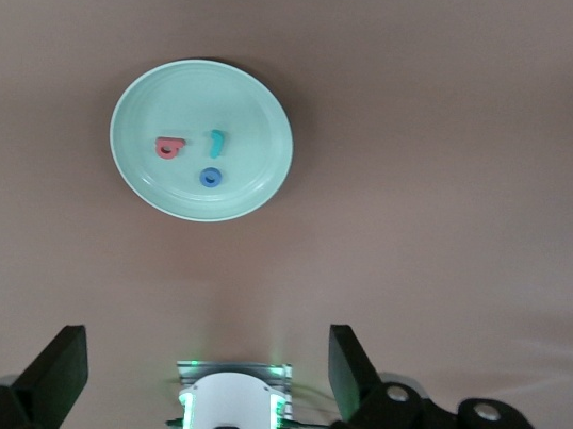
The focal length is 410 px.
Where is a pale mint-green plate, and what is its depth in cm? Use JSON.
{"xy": [185, 99], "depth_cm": 44.1}
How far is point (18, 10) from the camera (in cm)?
40.2
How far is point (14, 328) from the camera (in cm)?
66.9
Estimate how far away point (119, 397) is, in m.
0.764
